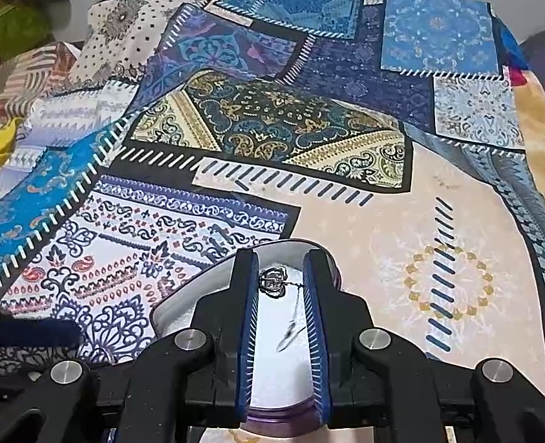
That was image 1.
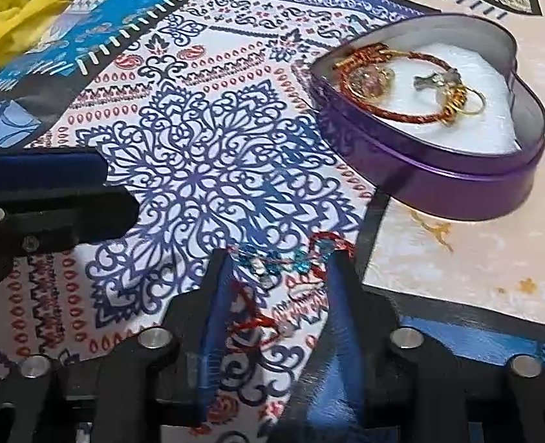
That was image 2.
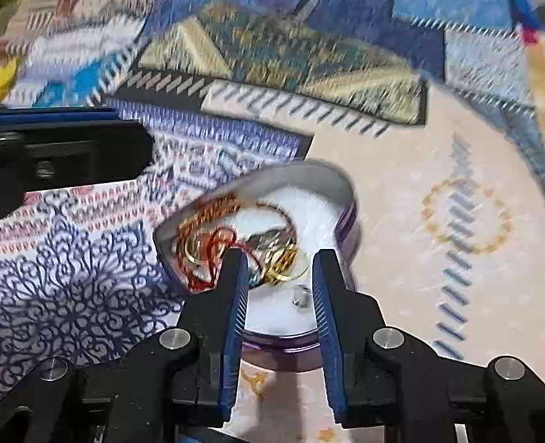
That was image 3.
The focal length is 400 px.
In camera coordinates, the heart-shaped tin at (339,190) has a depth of 0.19m.
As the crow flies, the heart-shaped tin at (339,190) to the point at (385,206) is 0.04m.
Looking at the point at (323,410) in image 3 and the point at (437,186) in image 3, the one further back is the point at (437,186) in image 3.
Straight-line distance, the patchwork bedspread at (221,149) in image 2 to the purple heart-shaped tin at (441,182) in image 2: 0.10m.
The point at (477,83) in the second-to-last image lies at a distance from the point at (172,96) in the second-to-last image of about 0.16m.
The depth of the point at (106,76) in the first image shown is 0.55m.
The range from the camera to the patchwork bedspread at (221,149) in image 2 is 0.18m.
